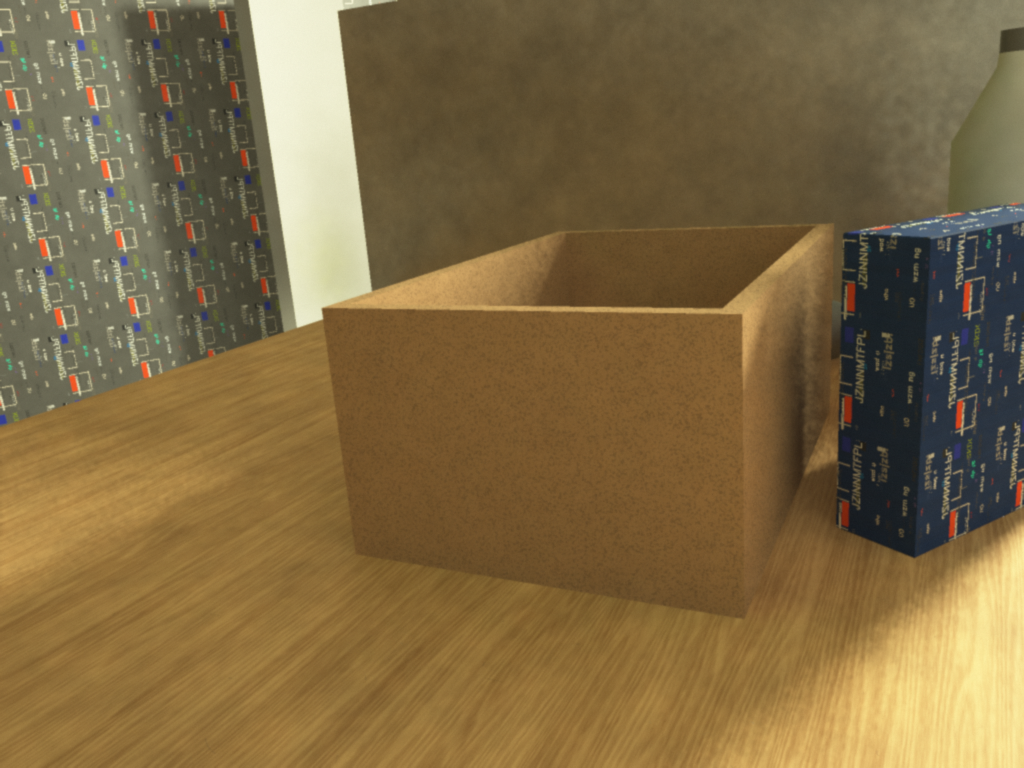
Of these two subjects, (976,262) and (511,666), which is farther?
(976,262)

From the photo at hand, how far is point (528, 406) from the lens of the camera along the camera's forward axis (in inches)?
19.64

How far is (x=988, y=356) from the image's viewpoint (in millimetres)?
524

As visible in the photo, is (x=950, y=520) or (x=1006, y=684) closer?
(x=1006, y=684)

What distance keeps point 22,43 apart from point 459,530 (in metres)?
3.105

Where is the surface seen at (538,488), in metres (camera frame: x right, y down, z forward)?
(0.016, 0.061, 0.511)

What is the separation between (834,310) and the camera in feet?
3.058

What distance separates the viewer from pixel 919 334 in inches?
19.33

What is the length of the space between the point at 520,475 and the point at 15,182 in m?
3.078

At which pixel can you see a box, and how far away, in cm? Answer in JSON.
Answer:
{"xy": [931, 378], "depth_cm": 49.8}

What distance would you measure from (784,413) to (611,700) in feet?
0.776

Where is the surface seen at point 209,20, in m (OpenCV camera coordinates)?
(-1.108, -1.331, 3.190)

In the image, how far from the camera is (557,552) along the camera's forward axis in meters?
0.518

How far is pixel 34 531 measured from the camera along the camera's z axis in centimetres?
67.3

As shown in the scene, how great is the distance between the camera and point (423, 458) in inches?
21.36

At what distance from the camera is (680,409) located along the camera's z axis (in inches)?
18.06

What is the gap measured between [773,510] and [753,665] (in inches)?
5.24

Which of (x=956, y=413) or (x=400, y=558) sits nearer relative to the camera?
(x=956, y=413)
